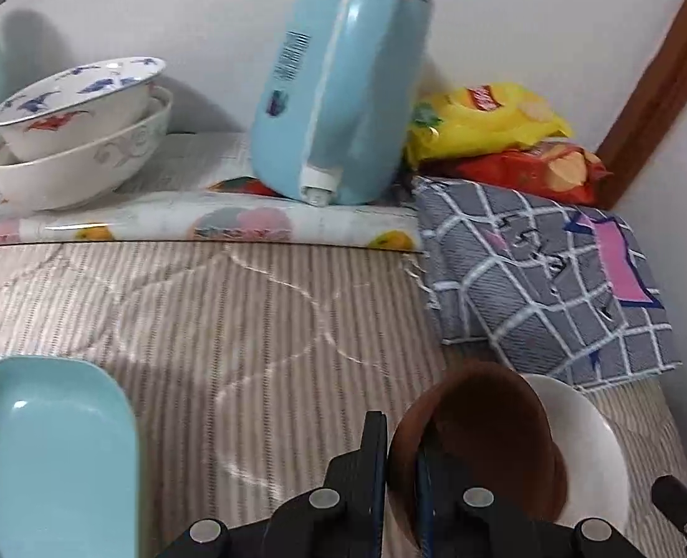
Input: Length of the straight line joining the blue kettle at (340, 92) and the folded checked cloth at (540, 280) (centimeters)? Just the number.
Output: 20.9
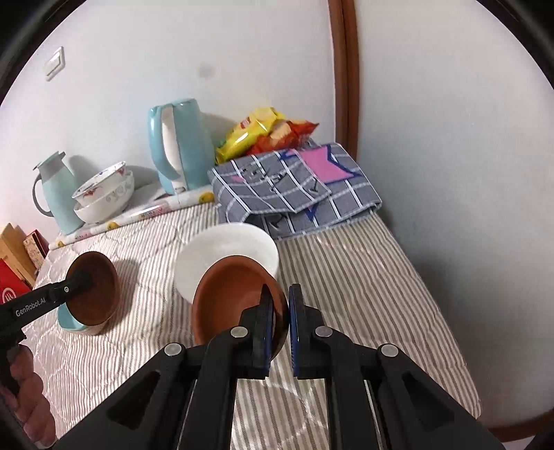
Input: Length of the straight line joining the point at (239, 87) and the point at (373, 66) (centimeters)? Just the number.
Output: 33.5
